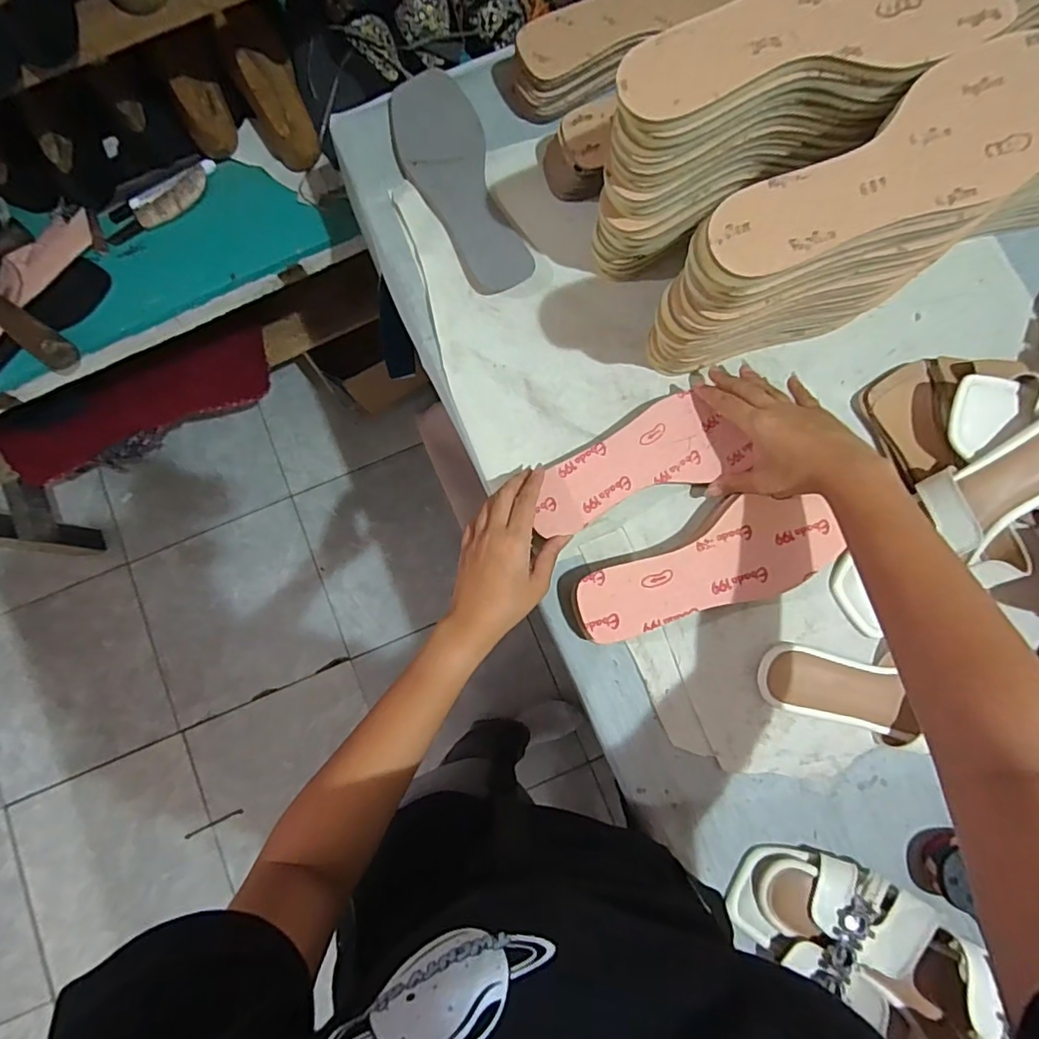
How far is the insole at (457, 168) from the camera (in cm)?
52.6
